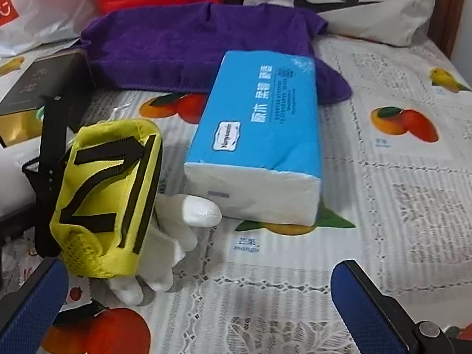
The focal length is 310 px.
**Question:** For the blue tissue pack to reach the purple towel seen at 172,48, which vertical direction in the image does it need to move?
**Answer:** Up.

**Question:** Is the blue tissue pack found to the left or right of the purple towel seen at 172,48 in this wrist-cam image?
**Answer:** Right.

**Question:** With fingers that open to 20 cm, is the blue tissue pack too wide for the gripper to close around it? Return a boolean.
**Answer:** False

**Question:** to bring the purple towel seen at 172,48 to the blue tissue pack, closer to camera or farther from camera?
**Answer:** Closer.

